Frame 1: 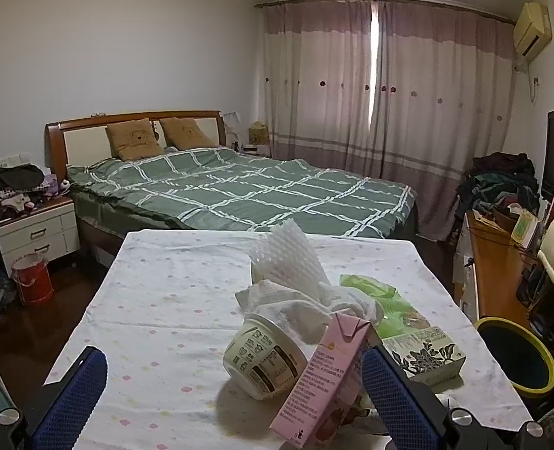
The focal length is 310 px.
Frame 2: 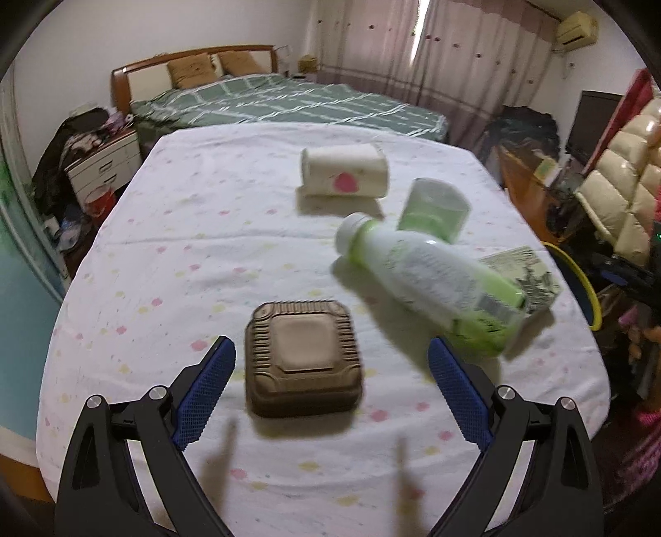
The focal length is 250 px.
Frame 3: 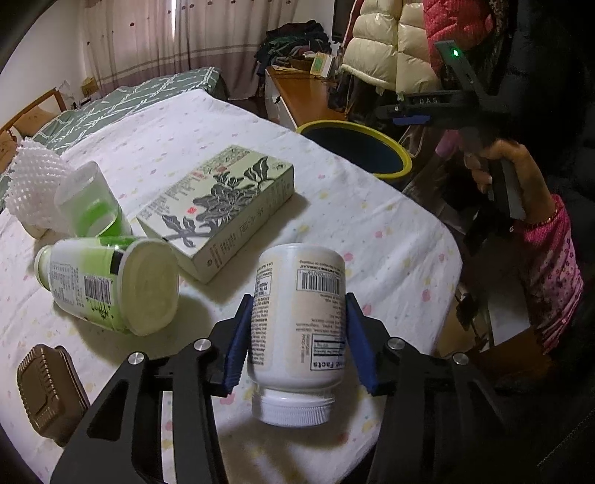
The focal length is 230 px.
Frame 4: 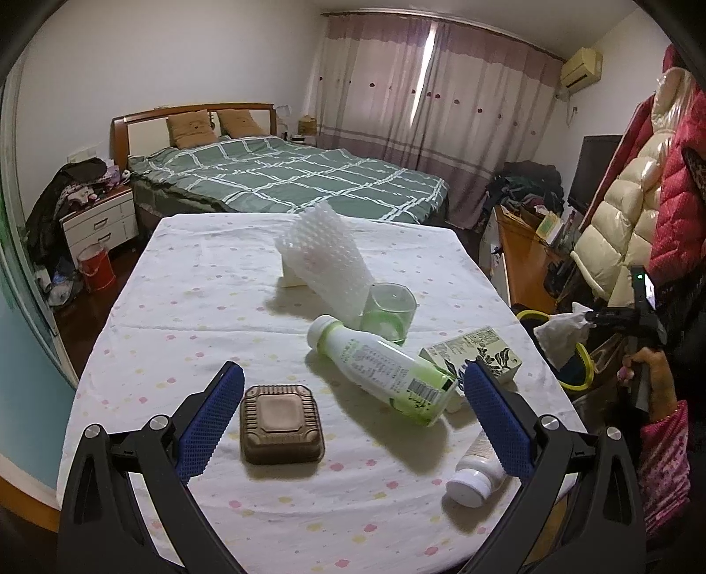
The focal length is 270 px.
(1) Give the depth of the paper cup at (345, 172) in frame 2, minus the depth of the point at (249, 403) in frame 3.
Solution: 0.14m
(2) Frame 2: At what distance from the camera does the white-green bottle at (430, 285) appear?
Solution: 0.15m
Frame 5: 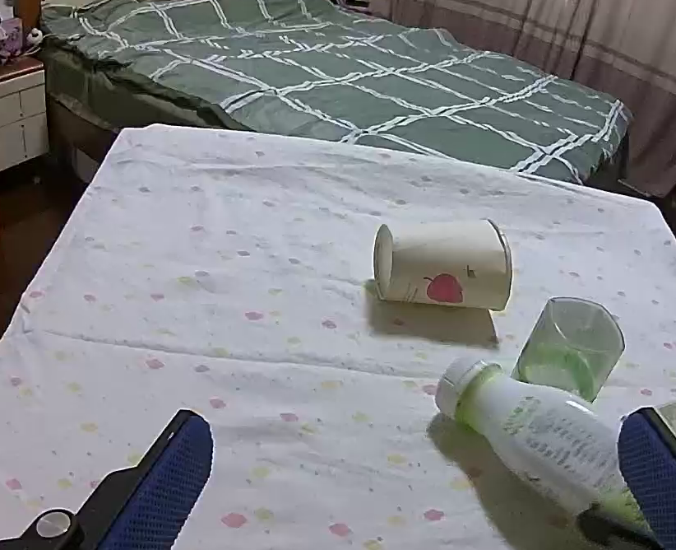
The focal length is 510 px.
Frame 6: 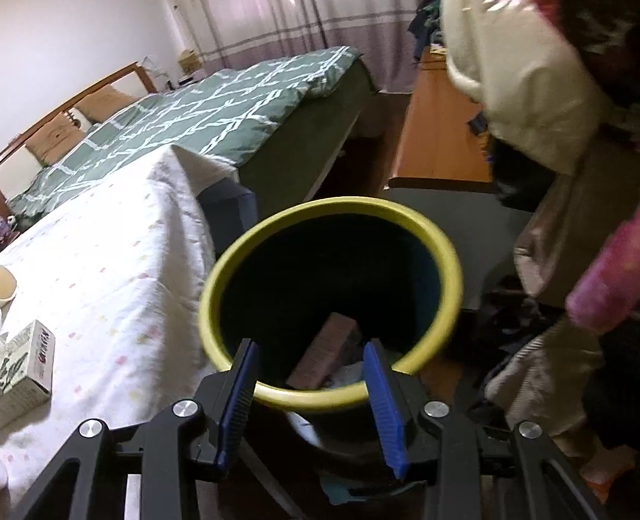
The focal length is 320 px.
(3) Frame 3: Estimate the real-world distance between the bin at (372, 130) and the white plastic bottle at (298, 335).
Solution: 0.51m
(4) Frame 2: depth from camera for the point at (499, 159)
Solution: 1.31m
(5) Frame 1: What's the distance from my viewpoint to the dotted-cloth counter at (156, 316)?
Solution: 0.40m
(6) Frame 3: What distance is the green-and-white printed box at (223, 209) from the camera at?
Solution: 0.15m
